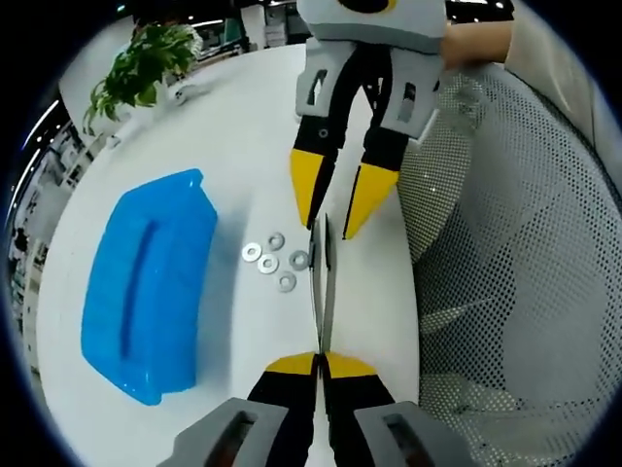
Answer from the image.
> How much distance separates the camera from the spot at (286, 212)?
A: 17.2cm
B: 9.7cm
A
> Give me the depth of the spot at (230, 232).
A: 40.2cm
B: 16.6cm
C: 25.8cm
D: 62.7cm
B
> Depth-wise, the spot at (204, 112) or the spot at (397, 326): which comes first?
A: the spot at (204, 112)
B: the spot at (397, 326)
B
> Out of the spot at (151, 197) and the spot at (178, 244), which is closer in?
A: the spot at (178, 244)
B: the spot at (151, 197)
A
